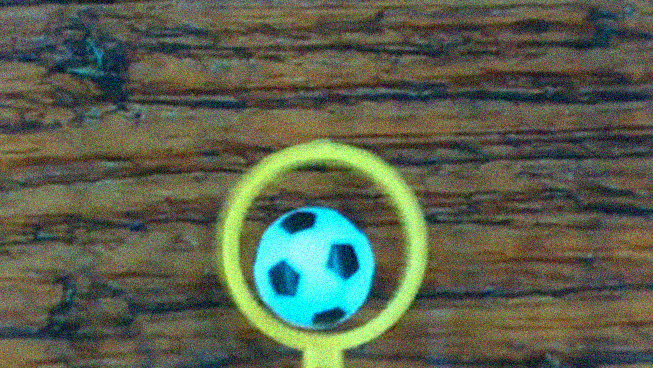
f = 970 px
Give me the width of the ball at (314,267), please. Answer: About 3.5 cm.
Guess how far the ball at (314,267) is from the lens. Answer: About 27.3 cm.
